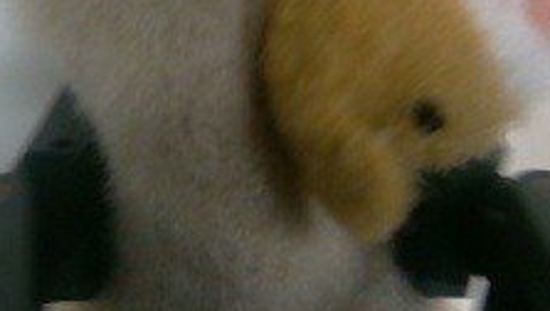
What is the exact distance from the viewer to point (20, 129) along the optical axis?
0.323 feet

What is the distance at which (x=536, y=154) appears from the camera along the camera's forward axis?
0.569 feet

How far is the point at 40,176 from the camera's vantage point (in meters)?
0.07

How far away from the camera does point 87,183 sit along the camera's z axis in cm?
7.8

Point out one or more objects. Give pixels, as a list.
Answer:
- plush toy [272, 129]

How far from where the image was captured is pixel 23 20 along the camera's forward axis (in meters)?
0.10
